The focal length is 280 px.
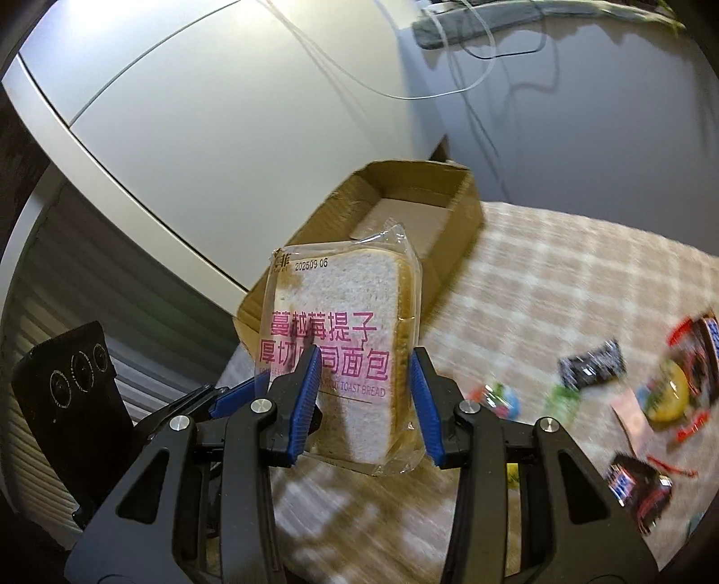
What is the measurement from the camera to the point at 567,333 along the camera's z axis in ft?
0.56

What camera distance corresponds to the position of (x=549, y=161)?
0.52 m

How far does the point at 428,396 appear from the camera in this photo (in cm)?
8.1

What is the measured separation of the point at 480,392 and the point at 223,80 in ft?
1.50

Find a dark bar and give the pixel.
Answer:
(638, 485)

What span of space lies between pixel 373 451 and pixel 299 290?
0.09m

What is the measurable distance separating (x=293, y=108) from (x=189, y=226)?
9.17 inches

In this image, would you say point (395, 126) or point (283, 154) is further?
point (395, 126)

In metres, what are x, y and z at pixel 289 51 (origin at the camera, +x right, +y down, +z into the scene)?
(-0.114, -0.366, 0.311)

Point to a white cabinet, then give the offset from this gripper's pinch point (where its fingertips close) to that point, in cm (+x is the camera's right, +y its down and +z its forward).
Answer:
[225,112], offset (-18.3, -26.5, 15.7)

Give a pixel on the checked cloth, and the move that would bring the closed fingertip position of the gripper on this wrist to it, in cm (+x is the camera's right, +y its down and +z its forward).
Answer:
[562,279], offset (17.3, -4.0, 6.5)

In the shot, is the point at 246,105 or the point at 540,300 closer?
the point at 540,300

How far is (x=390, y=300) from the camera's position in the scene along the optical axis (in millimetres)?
114

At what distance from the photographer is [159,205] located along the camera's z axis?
0.860 feet

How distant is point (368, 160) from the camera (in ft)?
1.61

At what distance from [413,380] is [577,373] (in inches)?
5.67

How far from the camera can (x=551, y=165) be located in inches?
20.66

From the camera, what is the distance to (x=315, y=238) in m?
0.34

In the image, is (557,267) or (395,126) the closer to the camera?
(557,267)

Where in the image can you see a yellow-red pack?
(674,391)

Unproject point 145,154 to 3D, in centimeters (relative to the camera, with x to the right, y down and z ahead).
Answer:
(-25.9, -15.5, 22.9)
